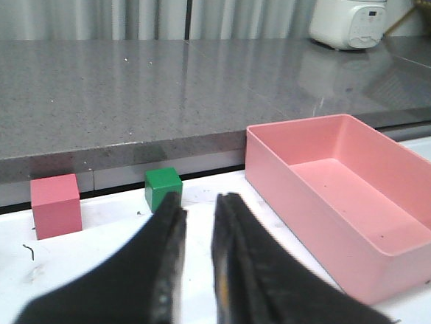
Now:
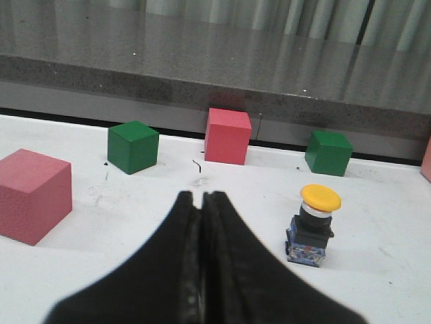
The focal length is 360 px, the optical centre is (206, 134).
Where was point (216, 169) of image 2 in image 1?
[52, 247]
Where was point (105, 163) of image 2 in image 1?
out of view
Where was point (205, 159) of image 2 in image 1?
[38, 237]
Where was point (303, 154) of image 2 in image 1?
[143, 192]
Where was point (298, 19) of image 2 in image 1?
[124, 23]
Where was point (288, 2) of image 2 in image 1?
[109, 7]
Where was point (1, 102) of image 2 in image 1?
out of view
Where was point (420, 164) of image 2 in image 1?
[245, 169]
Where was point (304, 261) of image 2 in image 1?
out of view
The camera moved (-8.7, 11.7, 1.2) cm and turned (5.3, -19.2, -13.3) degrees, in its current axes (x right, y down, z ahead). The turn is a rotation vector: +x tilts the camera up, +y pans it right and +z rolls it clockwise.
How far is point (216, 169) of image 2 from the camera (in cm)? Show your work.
Match in image 1: (52, 247)
Lens distortion: small
With the camera's turn undone = (52, 247) rotated by (-5.3, 19.2, 13.3) degrees = (154, 249)
Shift in y = 249 - 169 = 80 px
Pixels from centre = 249 - 134 = 115 px
Depth = (focal length * move down - pixels from centre * move ahead) / shift = (360 * 11.7 - 115 * 1.2) / 80 = (4212 - 138) / 80 = 4074 / 80 = 50.9 cm
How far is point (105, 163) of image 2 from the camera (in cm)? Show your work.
Match in image 1: out of view, so can't triangulate
Estimated depth: about 48.2 cm
